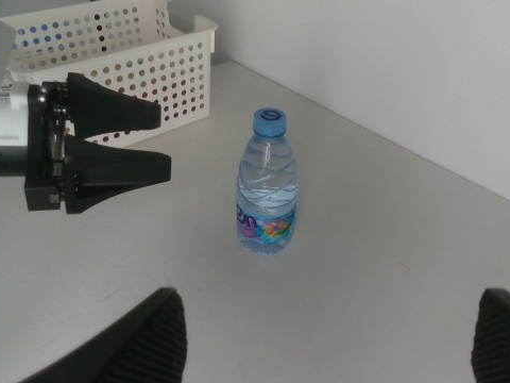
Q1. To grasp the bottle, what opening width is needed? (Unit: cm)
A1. 5.9

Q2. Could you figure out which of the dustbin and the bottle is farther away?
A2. dustbin

